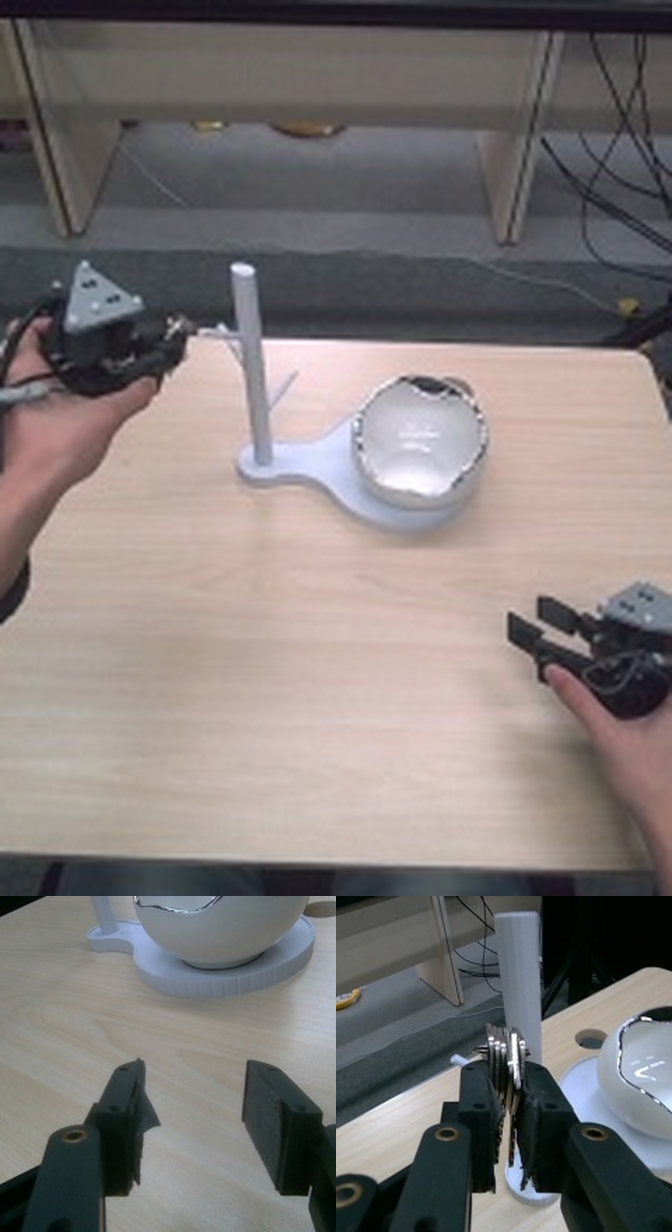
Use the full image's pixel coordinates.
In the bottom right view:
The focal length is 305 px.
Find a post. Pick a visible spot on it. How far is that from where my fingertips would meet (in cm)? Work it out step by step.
Where the fingertips would meet: at (503, 1084), depth ≈ 11.4 cm
Post: at (520, 986), depth ≈ 18.5 cm
Forward = object depth - fingertip depth = 18.5 - 11.4 = 7.1 cm
Right of the fingertips ≈ 1.6 cm
Down from the fingertips ≈ -5.5 cm
Distance = √(forward² + right² + down²) = √(7.1² + 1.6² + (-5.5)²) = 9.1 cm
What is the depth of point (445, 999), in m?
1.865
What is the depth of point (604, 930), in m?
1.267
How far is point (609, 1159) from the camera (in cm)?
6.3
